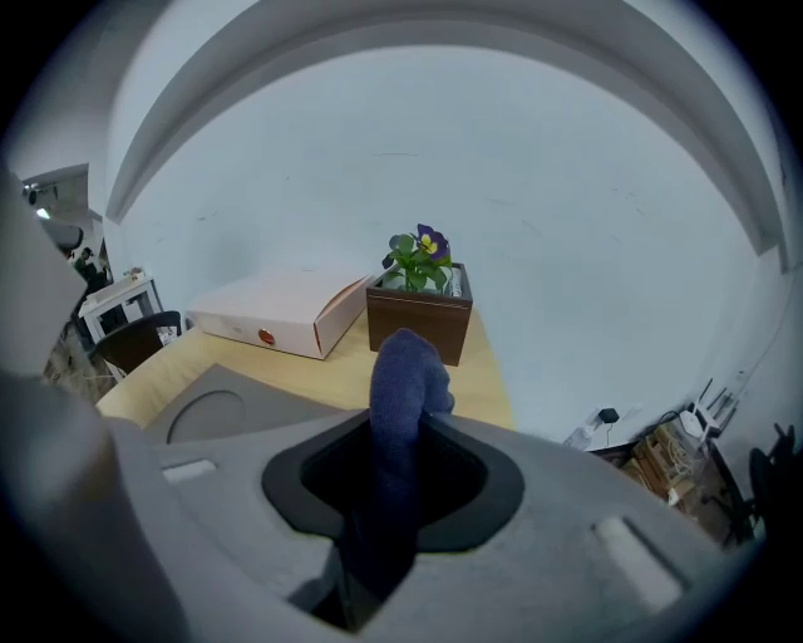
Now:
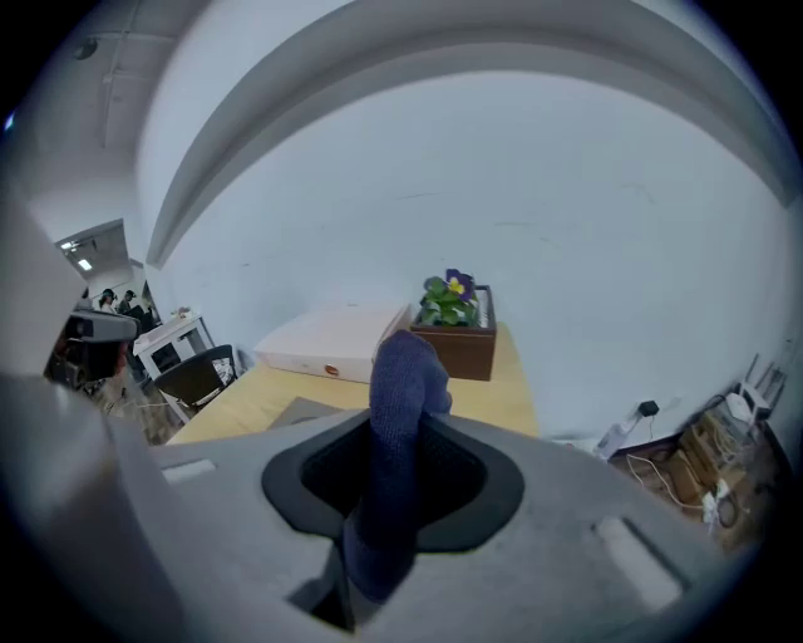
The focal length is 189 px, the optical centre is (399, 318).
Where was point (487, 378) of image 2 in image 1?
[456, 363]
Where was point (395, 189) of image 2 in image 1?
[376, 143]
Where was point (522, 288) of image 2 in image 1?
[499, 272]
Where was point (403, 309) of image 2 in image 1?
[364, 278]
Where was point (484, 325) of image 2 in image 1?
[458, 295]
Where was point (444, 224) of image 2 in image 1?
[424, 188]
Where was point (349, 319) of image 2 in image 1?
[299, 282]
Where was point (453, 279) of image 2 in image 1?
[425, 236]
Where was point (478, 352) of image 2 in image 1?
[449, 330]
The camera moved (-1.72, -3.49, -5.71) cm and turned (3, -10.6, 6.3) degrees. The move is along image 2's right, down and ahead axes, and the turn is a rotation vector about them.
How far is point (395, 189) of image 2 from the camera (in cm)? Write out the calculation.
Match in image 1: (376, 143)
Lens distortion: too large to triangulate
Estimated depth ≈ 37.2 cm
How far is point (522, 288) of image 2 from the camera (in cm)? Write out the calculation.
Match in image 1: (499, 272)
Lens distortion: too large to triangulate
Estimated depth ≈ 37.8 cm
